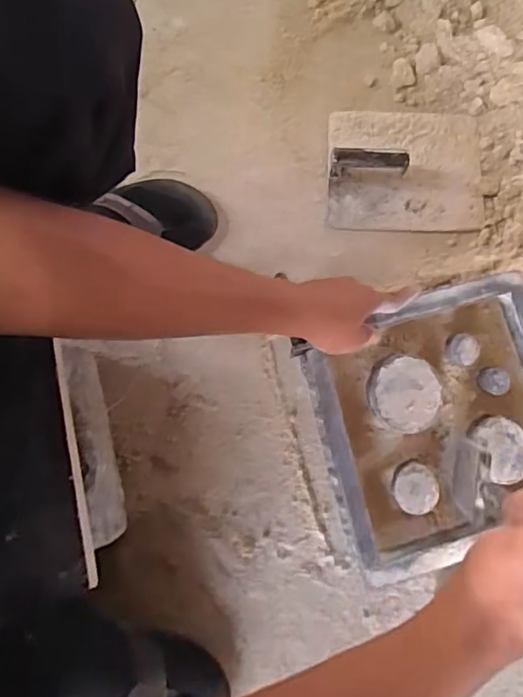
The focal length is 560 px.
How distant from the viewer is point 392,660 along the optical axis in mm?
370

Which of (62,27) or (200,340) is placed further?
(200,340)

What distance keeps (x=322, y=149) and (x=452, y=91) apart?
199 millimetres

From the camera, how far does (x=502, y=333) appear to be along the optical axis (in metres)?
0.613

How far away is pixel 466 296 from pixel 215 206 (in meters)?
0.336

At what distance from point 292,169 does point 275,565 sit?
1.509ft

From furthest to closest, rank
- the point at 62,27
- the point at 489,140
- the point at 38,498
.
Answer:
the point at 489,140 → the point at 38,498 → the point at 62,27

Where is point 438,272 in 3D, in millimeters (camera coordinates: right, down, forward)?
(227, -103, 697)

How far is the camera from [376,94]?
0.700 meters

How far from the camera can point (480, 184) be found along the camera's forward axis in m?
0.685

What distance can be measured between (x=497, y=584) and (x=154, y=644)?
443 millimetres

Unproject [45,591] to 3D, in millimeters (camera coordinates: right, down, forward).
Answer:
(-166, 173, 538)

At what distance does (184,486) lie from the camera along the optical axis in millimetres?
720

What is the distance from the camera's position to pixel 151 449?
72.2 centimetres

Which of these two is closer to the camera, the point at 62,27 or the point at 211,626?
the point at 62,27

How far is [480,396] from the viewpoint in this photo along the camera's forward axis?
0.610m

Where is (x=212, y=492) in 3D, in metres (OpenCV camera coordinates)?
(-0.050, 0.142, 0.718)

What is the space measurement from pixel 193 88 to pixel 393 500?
557mm

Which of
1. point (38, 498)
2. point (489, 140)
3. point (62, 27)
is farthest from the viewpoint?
point (489, 140)

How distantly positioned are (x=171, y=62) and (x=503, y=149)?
478 mm

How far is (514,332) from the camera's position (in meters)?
0.593

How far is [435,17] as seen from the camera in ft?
2.194

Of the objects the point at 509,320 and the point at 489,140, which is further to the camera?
the point at 489,140
